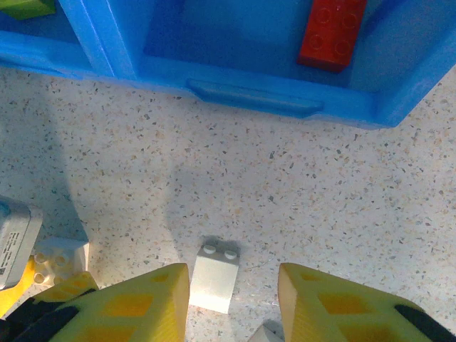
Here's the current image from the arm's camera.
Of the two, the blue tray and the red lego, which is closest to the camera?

The red lego

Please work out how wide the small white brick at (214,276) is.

1.2 in

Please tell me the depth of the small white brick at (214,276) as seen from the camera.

7.9 in

